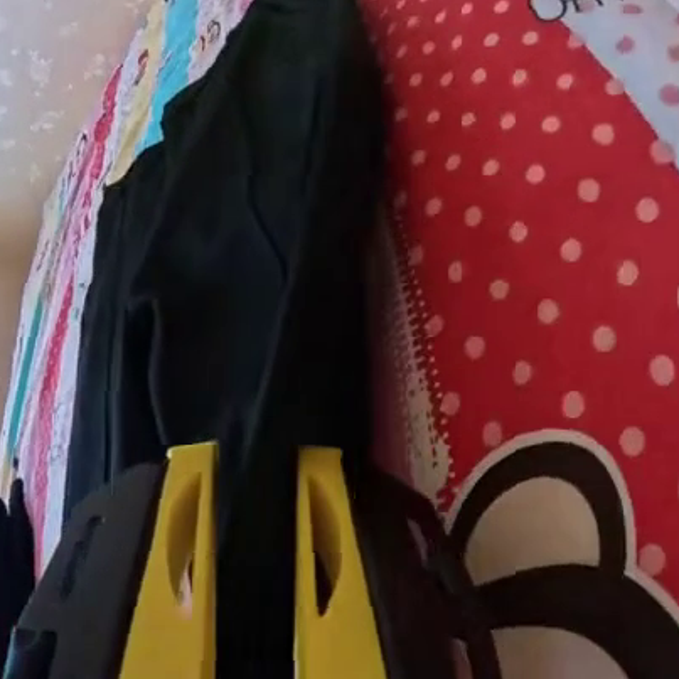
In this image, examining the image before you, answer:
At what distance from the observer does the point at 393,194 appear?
22.1cm

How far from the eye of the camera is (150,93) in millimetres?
717

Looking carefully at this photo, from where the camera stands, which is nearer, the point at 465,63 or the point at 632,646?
the point at 632,646

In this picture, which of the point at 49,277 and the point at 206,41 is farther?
the point at 49,277

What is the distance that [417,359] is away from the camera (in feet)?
0.604

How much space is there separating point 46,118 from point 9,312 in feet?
2.713

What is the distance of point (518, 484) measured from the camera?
140 millimetres

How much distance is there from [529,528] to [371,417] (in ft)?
0.253

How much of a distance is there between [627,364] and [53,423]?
696 millimetres

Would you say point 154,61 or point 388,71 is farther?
point 154,61

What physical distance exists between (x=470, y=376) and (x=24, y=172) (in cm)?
174.6

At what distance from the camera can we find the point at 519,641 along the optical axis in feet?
0.391

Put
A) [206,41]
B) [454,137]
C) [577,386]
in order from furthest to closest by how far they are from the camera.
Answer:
[206,41] → [454,137] → [577,386]

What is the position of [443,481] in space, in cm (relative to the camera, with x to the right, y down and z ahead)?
(3.8, 4.8, 15.9)

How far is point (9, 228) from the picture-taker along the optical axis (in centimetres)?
157.5

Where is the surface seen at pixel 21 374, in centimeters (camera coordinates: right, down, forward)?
(-76.9, 5.1, 98.0)

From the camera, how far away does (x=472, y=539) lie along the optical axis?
0.144 meters

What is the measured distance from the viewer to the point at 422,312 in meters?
0.190

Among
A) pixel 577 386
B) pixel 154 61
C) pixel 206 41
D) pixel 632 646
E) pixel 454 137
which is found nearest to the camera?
pixel 632 646

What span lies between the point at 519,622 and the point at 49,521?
59.8 cm

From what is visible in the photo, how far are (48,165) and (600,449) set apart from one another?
174.5cm

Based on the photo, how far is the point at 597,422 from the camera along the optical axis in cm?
13.0

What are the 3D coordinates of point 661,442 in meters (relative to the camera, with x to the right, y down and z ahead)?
(0.090, 0.022, 0.115)
